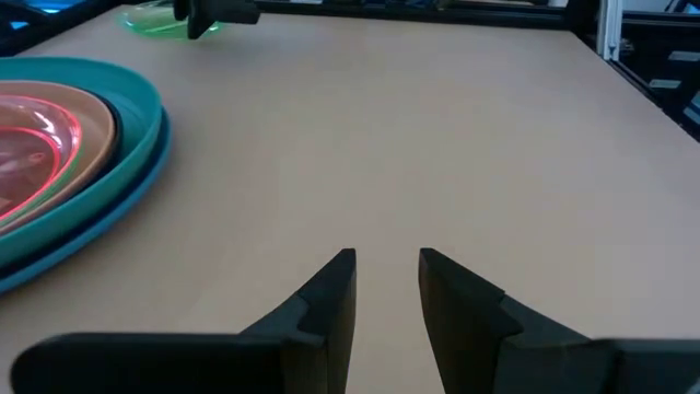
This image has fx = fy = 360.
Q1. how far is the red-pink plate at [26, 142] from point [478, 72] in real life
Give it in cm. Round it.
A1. They're about 42 cm apart.

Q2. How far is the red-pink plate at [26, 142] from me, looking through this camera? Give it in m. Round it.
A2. Looks like 0.23 m.

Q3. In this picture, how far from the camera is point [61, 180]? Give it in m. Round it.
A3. It's roughly 0.20 m from the lens.

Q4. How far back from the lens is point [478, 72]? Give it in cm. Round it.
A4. It's about 41 cm away.

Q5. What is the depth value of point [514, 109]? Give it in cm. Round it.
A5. It's roughly 35 cm from the lens.

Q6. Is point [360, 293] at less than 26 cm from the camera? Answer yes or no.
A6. yes

